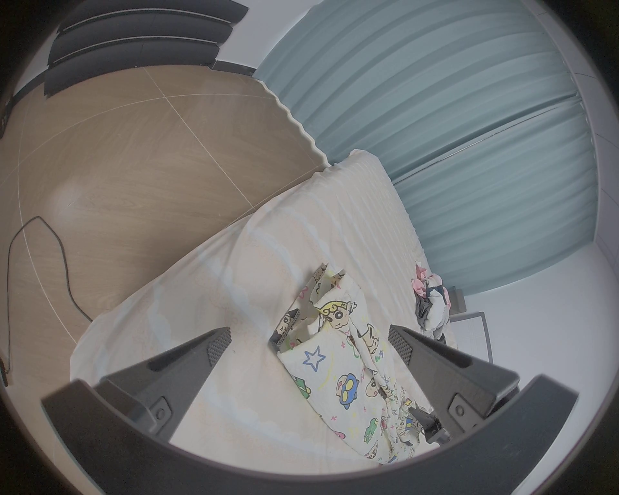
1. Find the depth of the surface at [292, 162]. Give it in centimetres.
Roughly 107.8 centimetres from the viewpoint.
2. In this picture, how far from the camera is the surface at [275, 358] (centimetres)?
Depth: 14.8 centimetres.
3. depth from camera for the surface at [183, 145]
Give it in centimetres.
Roughly 54.7 centimetres from the viewpoint.
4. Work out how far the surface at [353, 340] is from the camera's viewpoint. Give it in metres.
It's about 0.196 metres away.
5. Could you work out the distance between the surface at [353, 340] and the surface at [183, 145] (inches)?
approx 35.2 inches
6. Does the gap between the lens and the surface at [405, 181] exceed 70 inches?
no
